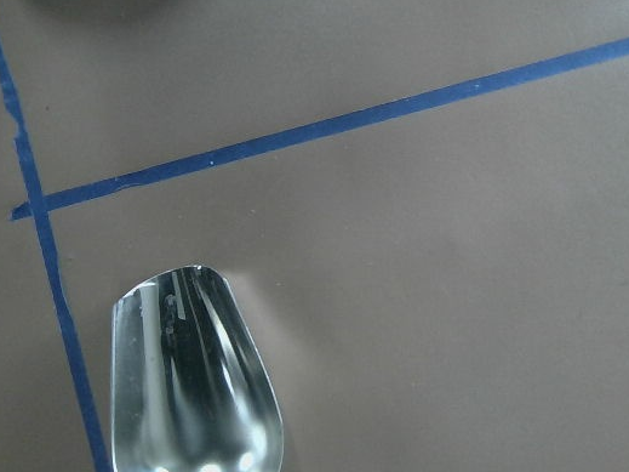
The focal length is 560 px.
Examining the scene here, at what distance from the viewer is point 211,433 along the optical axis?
1.070ft

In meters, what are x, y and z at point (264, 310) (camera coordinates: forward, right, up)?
(0.351, -0.031, -0.046)

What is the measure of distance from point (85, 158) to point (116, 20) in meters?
0.09

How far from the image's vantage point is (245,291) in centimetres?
35.2

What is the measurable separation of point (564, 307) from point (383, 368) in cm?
11.7

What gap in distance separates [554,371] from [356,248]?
0.14m

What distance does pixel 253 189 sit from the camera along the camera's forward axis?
0.35 meters

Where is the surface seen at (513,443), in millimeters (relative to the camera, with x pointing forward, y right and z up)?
(342, 122, -127)

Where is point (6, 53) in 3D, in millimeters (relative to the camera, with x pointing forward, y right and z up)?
(359, -194, 115)

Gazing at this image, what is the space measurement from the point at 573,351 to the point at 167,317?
246 mm

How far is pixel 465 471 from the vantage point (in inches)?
13.55

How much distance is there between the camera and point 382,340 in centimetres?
34.6

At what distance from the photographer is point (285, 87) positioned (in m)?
0.35

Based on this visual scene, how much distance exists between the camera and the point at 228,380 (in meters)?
0.33

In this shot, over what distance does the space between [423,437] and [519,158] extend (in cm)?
18.1

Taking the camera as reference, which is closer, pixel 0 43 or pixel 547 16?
pixel 547 16

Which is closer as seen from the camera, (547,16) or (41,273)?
(547,16)

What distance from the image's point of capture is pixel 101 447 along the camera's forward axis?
360mm

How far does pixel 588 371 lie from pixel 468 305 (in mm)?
83

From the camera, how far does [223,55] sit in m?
0.35
